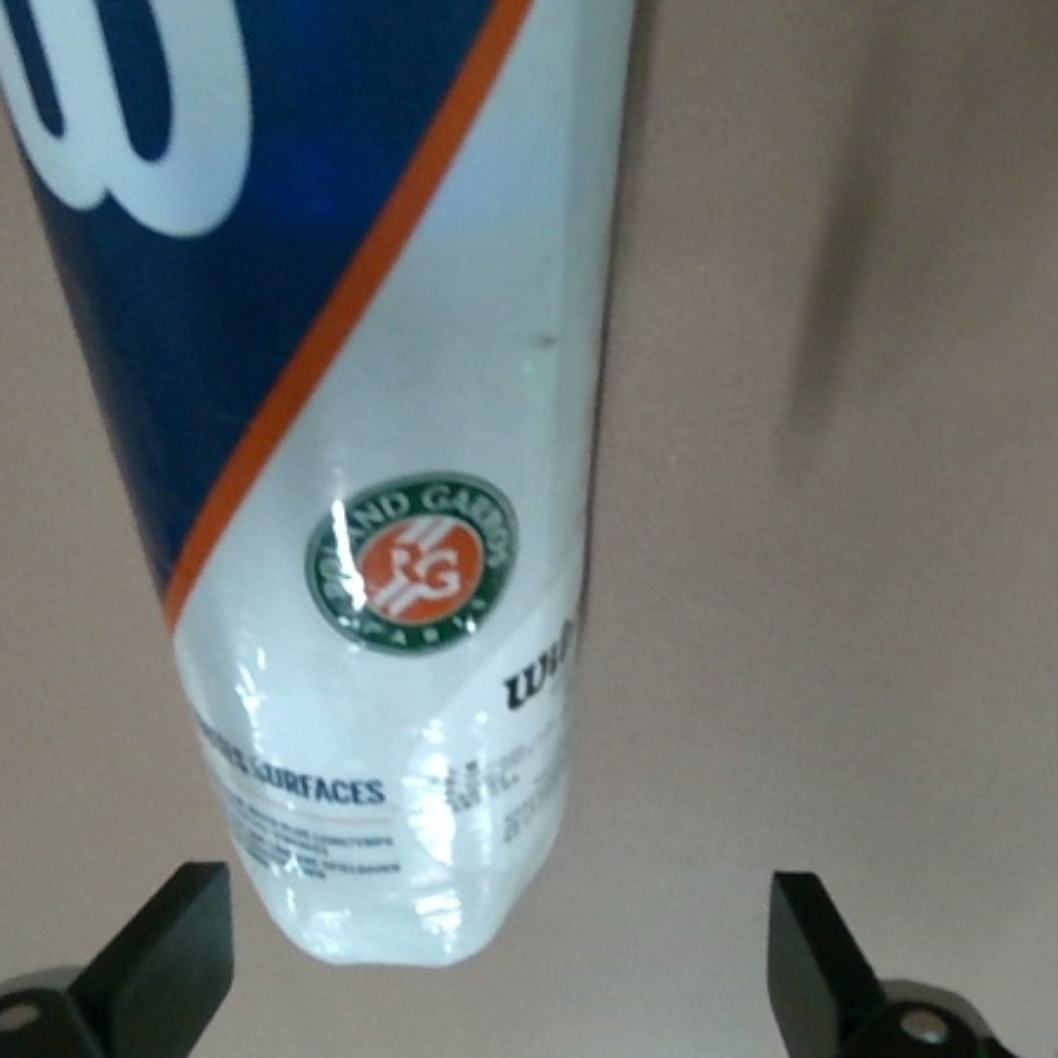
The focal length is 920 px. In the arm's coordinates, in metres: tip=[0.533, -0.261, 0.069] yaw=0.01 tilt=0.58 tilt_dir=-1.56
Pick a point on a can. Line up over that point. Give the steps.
Can: pixel (355, 452)
Spot straight below the gripper: (505, 868)
Gap right in the image ≈ -0.011 m
Gap up in the image ≈ 0.097 m
Image right, in the arm's axes = (cos(yaw), sin(yaw)) = (cos(0.01), sin(0.01)) = (1.000, 0.010)
Image up, in the arm's axes = (-sin(yaw), cos(yaw)) = (-0.010, 1.000)
Move = gap right × image right + gap up × image up = -0.011 × (1.000, 0.010) + 0.097 × (-0.010, 1.000) = (-0.012, 0.097) m
New position = tip + move = (0.533, -0.261) + (-0.012, 0.097) = (0.521, -0.164) m
Distance to move = √((-0.012)² + 0.097²) = 0.098 m
Lined up before moving (within 0.02 m)? 0.098 ≥ 0.02, so no
